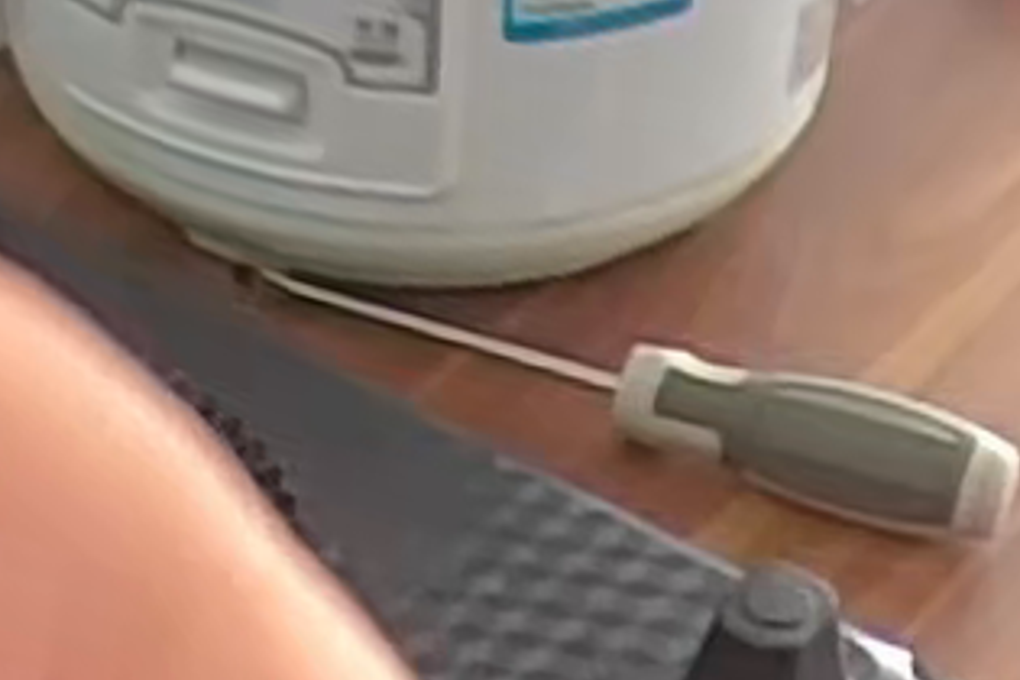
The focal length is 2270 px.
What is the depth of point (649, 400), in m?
0.502
